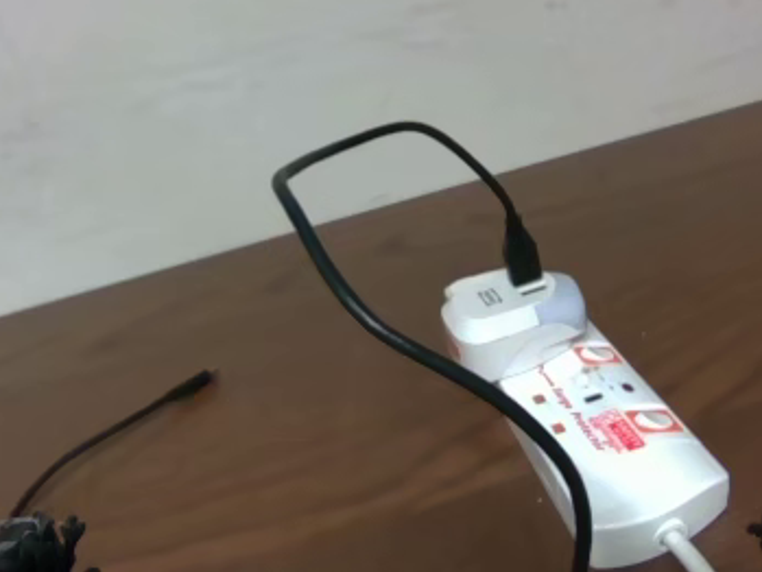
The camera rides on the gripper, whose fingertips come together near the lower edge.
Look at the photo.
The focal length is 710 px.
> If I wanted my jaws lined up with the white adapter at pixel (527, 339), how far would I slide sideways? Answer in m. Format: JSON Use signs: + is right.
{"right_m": 0.061}
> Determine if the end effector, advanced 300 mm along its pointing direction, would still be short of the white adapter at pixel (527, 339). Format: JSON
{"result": false}
